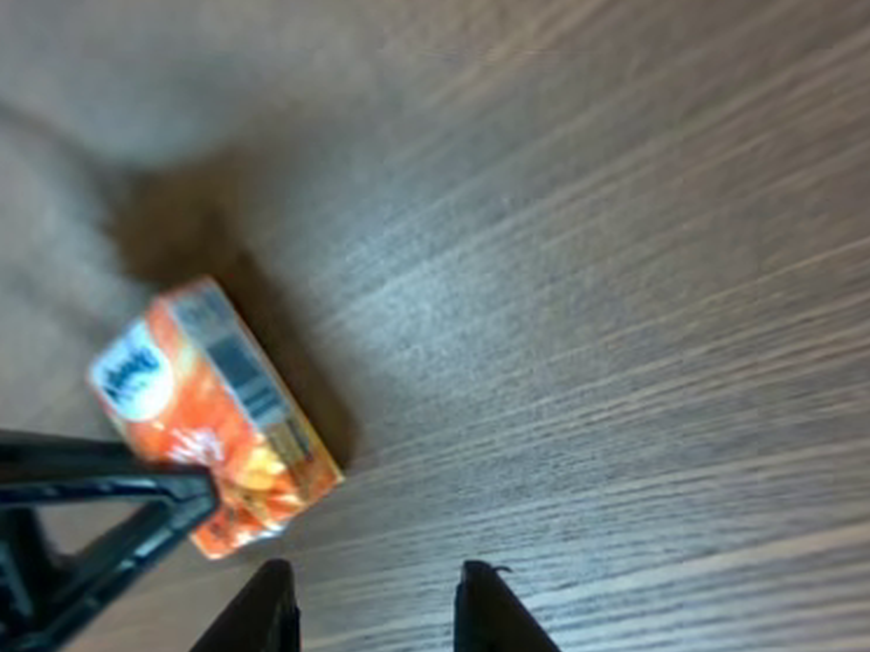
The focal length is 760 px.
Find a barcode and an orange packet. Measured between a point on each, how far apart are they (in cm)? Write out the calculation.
Barcode: pixel (251, 386), depth ~ 22.4 cm
Orange packet: pixel (192, 393), depth ~ 22.5 cm
Offset across the image ~ 1.8 cm
Depth offset = 22.5 - 22.4 = 0.1 cm
Total distance = sqrt(offset across the image**2 + depth offset**2) = sqrt(1.8**2 + 0.1**2) = 1.8 cm
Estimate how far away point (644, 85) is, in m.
0.152
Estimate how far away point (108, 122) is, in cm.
23.9
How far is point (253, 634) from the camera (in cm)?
7.2
